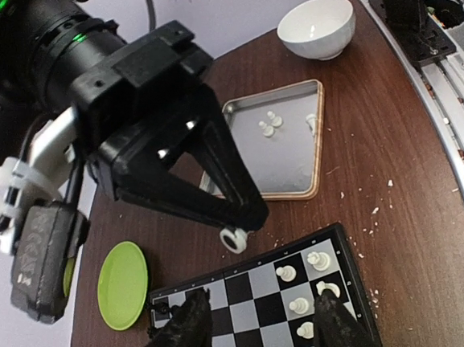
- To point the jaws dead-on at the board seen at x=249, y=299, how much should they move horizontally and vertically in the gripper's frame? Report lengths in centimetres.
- 1.3 cm left / 15.0 cm down.
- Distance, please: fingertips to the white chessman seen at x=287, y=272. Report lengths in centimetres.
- 16.7 cm.
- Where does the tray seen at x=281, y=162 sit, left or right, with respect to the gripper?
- Right.
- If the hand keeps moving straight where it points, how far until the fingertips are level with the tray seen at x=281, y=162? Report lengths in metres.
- 0.248 m.
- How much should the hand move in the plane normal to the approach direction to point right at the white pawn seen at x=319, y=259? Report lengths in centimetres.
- 5.4 cm right / 9.6 cm down.
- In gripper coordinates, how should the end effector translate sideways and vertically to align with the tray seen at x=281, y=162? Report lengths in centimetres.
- 2.4 cm right / 5.4 cm down.
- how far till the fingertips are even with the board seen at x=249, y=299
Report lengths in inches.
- 4.5 in.
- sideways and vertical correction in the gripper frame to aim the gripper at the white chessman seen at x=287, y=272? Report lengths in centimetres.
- 2.4 cm right / 11.4 cm down.
